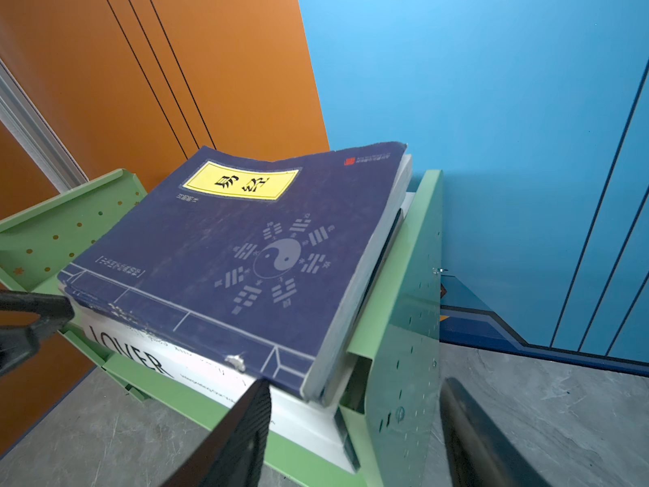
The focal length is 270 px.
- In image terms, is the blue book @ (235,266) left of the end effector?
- yes
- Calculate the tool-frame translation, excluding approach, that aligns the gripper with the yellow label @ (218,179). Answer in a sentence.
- Shift 10.0 cm left and 3.0 cm up.
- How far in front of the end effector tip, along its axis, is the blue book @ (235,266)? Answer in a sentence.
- The blue book @ (235,266) is 5.9 cm ahead.
